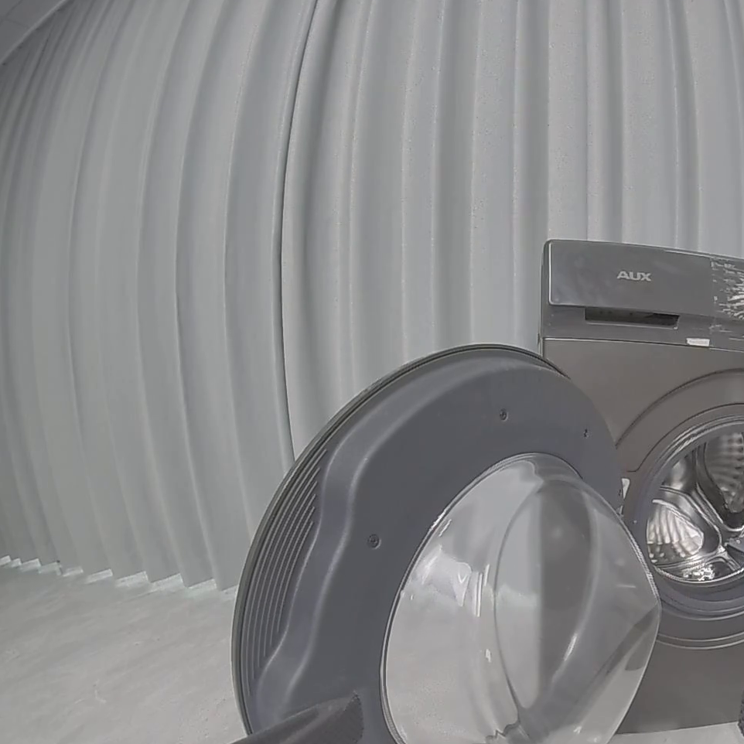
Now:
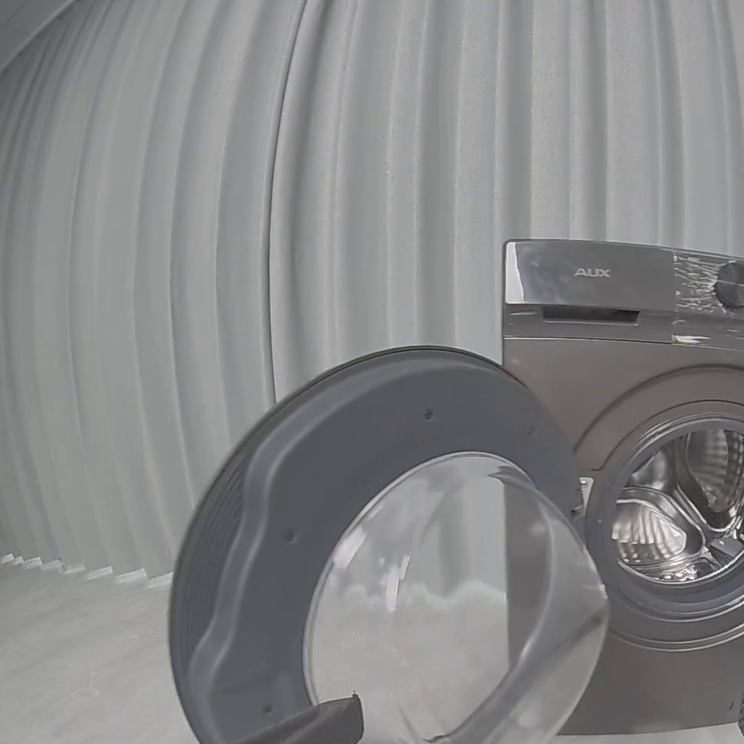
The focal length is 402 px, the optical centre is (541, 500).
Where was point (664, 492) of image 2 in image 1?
[683, 492]
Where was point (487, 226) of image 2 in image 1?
[506, 228]
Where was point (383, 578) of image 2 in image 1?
[464, 581]
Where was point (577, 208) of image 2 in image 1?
[595, 211]
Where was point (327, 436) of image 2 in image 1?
[413, 435]
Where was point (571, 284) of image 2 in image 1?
[612, 287]
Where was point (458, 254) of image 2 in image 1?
[475, 254]
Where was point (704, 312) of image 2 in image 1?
[739, 317]
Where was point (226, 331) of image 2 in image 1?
[236, 329]
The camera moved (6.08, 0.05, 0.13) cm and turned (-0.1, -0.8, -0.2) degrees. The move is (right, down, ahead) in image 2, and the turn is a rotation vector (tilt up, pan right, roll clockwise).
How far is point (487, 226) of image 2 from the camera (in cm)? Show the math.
Same point in image 1: (506, 228)
Lens distortion: too large to triangulate
Depth ≈ 87.3 cm
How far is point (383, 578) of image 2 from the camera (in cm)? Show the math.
Same point in image 1: (464, 581)
Lens distortion: too large to triangulate
Depth ≈ 25.5 cm
